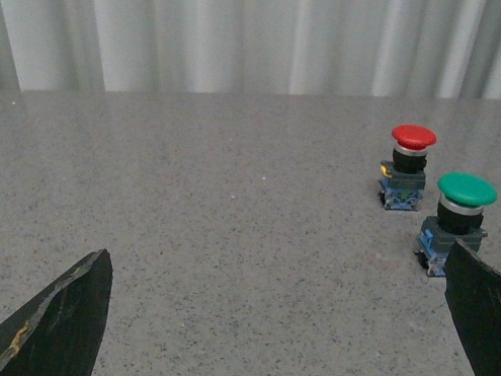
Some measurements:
Measured at the fingertips, my distance to the red-capped button near <413, 137> is 30.0 centimetres.
Measured at the fingertips, my distance to the green-capped button near <465, 189> is 24.2 centimetres.
